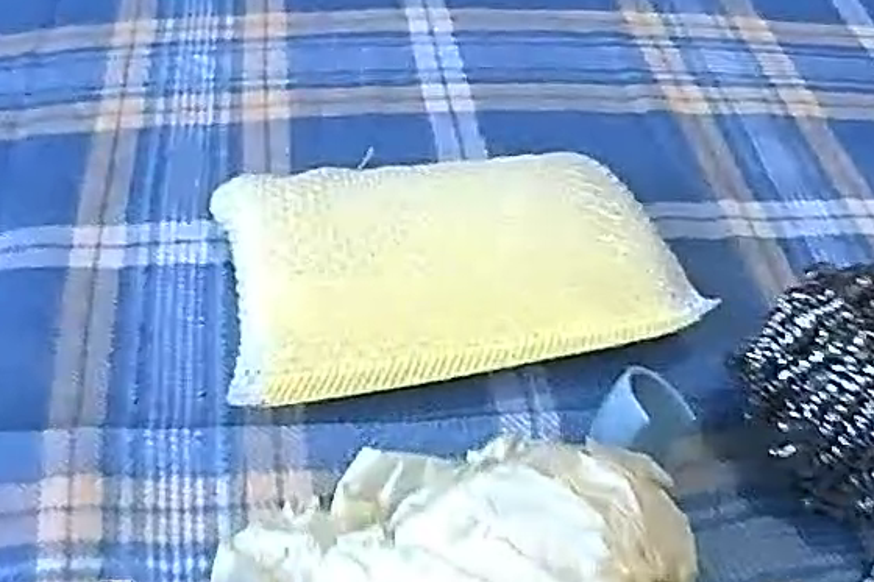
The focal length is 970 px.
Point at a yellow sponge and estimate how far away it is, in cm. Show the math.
Pixel: (398, 273)
Edges: (238, 292), (670, 251)
Size in the image = √((670 - 238)² + (292 - 251)²) = 434 px
Actual size ≈ 8.4 cm
Distance from the camera = focal length · actual size / size in the image = 970 · 8.4 / 434 = 18.8 cm
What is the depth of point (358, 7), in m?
0.271
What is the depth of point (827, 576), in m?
0.167
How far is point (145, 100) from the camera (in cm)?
23.5
